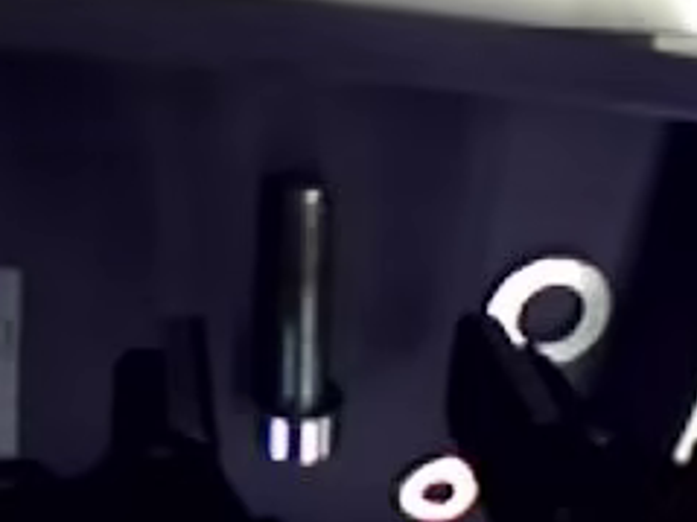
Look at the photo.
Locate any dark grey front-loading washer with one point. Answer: Not in the image.
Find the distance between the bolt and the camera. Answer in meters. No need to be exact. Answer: 0.18
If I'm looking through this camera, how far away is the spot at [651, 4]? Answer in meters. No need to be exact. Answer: 0.18
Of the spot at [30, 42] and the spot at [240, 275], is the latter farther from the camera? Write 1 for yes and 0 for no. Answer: 1
